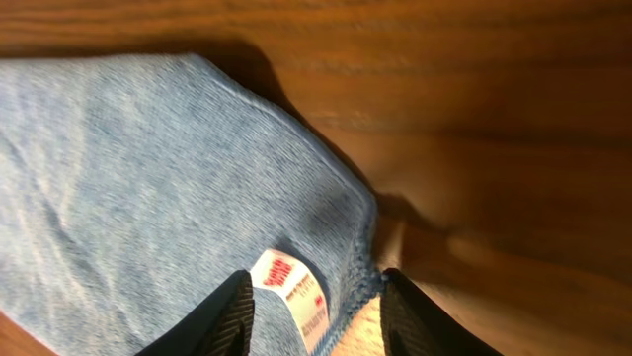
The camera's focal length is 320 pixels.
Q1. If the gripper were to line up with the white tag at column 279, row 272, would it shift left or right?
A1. left

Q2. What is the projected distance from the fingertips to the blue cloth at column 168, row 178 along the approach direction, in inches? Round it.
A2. about 2 inches

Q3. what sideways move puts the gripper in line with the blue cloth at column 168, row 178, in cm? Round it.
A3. left by 6 centimeters

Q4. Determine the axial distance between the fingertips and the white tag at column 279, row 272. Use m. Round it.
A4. about 0.02 meters

